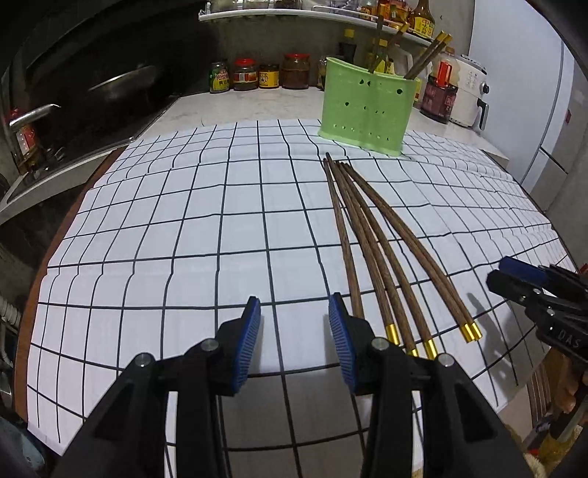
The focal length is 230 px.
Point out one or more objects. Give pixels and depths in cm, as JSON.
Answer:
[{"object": "checked cloth", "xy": [184, 220], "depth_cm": 19.7}]

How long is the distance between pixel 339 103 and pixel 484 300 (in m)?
0.32

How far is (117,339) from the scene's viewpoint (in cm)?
11.9

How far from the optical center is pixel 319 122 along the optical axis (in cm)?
38.8

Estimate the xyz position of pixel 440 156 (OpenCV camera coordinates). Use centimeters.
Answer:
(27.3, -16.9, 33.3)

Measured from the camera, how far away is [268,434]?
96 mm

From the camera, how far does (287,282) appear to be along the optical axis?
0.534ft

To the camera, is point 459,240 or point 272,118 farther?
point 272,118

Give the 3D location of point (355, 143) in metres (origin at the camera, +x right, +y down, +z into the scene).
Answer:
(0.099, -0.165, 0.324)

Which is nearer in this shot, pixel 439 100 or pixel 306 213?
pixel 306 213

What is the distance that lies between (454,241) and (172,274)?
10.74 inches

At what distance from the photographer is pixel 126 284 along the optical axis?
0.483ft

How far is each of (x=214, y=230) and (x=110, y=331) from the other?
0.13 m

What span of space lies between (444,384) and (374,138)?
34.2cm

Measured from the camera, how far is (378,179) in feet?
0.86

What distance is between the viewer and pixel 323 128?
13.03 inches

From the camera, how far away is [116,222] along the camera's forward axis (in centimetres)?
19.3
